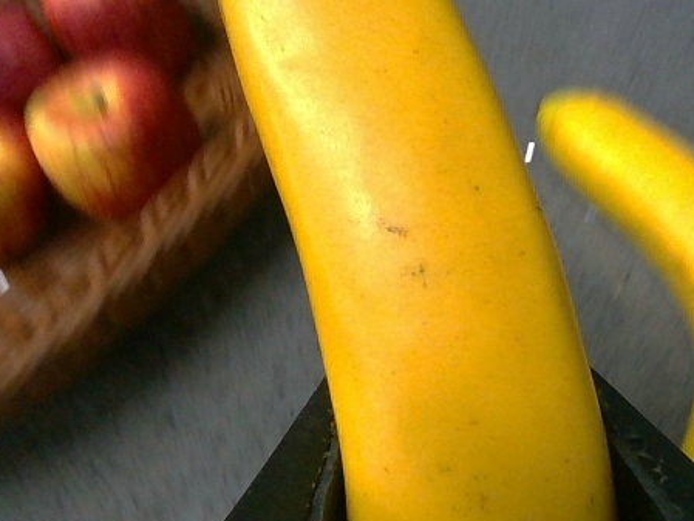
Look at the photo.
Can you tell how far the banana at column 415, row 249 is from the camera? A rough figure will do. Answer in a sentence.
=> Along the camera's viewing axis, the banana at column 415, row 249 is 72 millimetres out.
Let me know whether the spot at pixel column 158, row 517 is farther from the camera than 100 millimetres.
=> yes
The spot at pixel column 93, row 30 is how far from the camera? A rough figure will do. Answer in a sentence.
=> The estimated depth of the spot at pixel column 93, row 30 from the camera is 327 millimetres.
Find the distance between the spot at pixel column 93, row 30 and the banana at column 415, row 249. A rough figure will do. Answer in a sentence.
=> distance from the spot at pixel column 93, row 30 to the banana at column 415, row 249 is roughly 315 millimetres
The spot at pixel column 554, row 322 from the spot at pixel column 10, row 212, distance? A rough figure will do. Answer in a sentence.
=> The estimated distance from the spot at pixel column 10, row 212 to the spot at pixel column 554, row 322 is 284 millimetres.
how far is the spot at pixel column 158, row 517 from the spot at pixel column 360, row 405 in real life
A rough figure will do. Answer in a sentence.
=> The actual distance between the spot at pixel column 360, row 405 and the spot at pixel column 158, row 517 is close to 199 millimetres.
